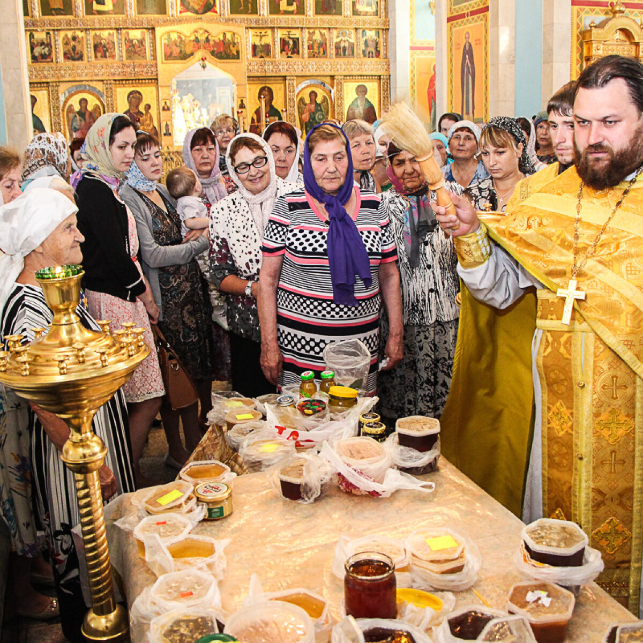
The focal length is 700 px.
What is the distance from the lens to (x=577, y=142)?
2.15m

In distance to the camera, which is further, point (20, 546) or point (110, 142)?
point (110, 142)

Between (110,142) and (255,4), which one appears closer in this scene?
(110,142)

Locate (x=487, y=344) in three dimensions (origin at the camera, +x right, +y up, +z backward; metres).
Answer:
(0.65, -0.09, -2.74)

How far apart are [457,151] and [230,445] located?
3812 millimetres

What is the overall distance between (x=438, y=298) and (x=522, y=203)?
48.3 inches

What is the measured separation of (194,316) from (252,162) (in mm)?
1041

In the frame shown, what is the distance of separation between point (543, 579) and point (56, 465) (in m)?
1.70

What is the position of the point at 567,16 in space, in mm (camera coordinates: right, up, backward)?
(3448, 4283, -9875)

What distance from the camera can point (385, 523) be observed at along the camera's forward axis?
180 centimetres

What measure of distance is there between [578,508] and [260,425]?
1073 millimetres

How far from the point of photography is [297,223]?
3.11m

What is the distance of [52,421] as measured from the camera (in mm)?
2168

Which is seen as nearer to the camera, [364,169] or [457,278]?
[457,278]

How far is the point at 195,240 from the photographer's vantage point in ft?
13.8

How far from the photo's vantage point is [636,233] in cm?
212

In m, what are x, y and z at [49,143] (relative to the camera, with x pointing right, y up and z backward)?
(-1.69, 1.10, -4.37)

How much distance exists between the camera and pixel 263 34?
15.5m

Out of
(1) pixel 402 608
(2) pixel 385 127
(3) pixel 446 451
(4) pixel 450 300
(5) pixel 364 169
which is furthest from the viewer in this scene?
(5) pixel 364 169

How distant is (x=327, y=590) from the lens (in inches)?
60.7

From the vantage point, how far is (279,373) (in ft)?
10.7

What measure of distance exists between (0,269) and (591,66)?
2.07 m

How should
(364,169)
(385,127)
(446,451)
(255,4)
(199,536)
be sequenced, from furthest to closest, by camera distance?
1. (255,4)
2. (364,169)
3. (446,451)
4. (385,127)
5. (199,536)
